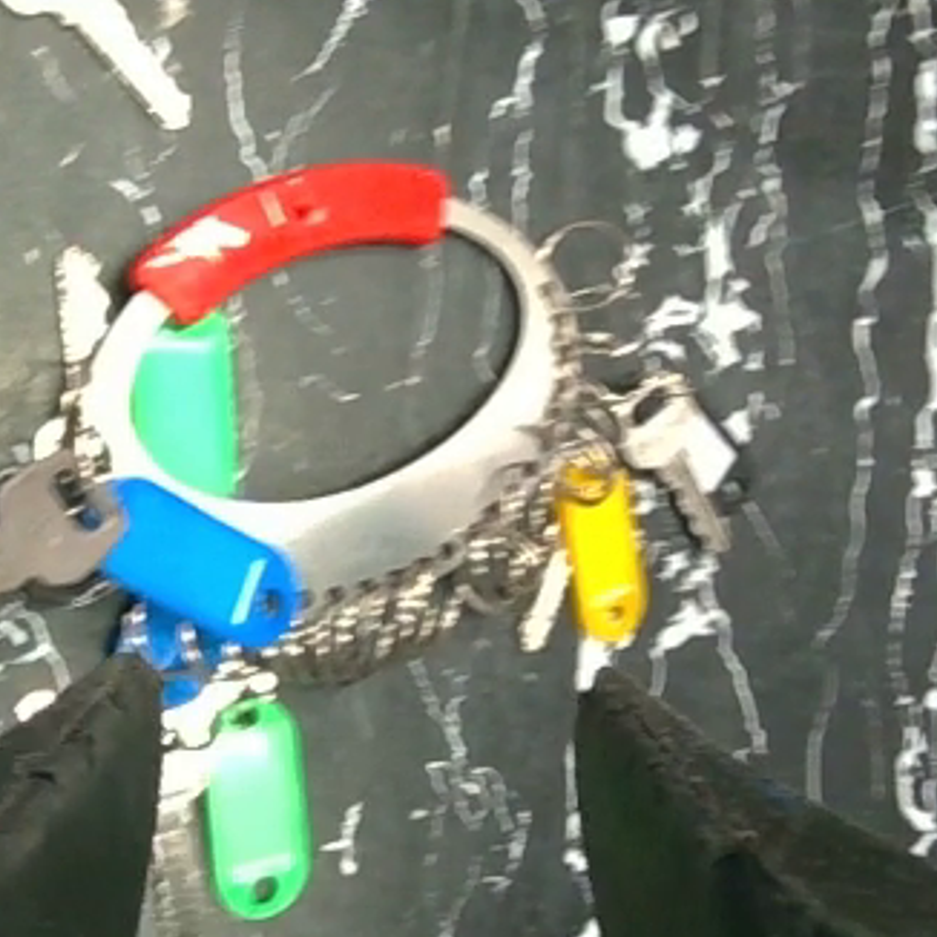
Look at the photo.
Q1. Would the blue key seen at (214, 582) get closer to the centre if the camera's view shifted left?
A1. yes

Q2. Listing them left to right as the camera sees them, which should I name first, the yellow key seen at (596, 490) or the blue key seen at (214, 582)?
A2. the blue key

